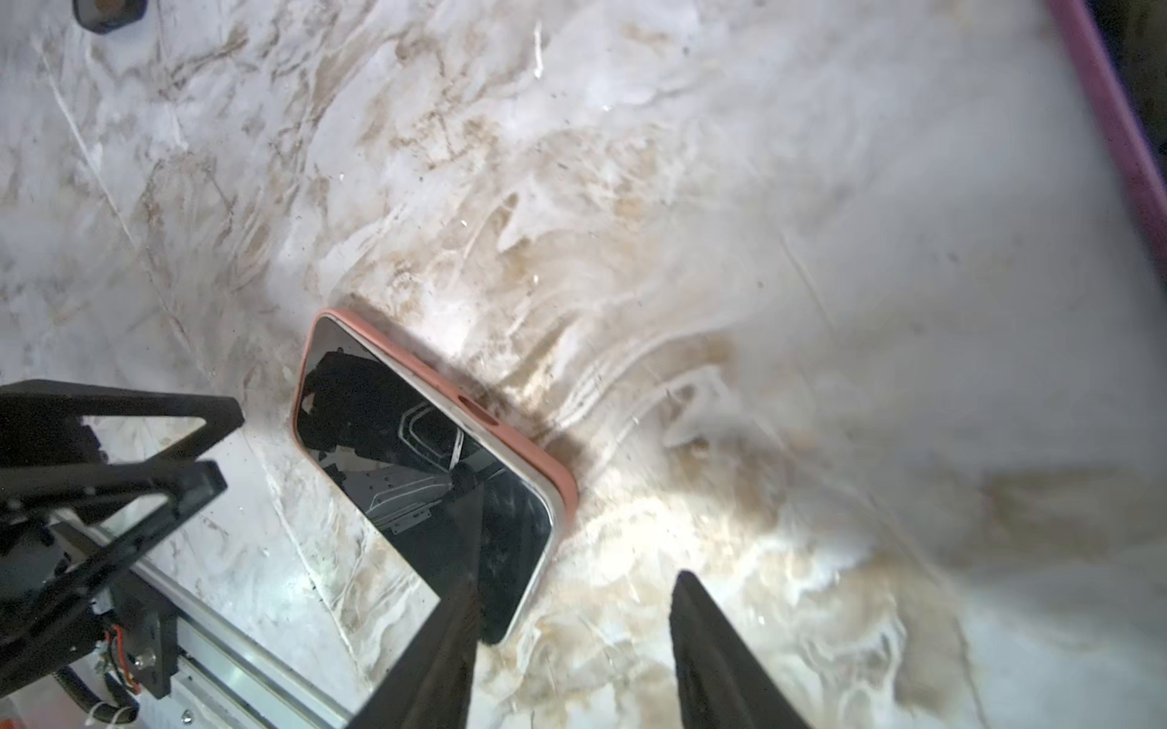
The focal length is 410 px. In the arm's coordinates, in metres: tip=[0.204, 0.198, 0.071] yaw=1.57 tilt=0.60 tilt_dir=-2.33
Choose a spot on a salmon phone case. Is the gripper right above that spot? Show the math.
Salmon phone case: at (532, 472)
Going straight down, the gripper lands at: (643, 501)
Gap right in the image ≈ -0.036 m
Gap up in the image ≈ 0.009 m
Image right, in the arm's axes = (cos(yaw), sin(yaw)) = (cos(1.57), sin(1.57)) = (0.001, 1.000)
Image up, in the arm's axes = (-sin(yaw), cos(yaw)) = (-1.000, 0.001)
Move = gap right × image right + gap up × image up = -0.036 × (0.001, 1.000) + 0.009 × (-1.000, 0.001) = (-0.009, -0.036) m
Goal = tip + move = (0.204, 0.198) + (-0.009, -0.036) = (0.195, 0.162) m
Distance to move = √((-0.009)² + (-0.036)²) = 0.037 m
Lined up (within 0.02 m)? 0.037 ≥ 0.02, so no
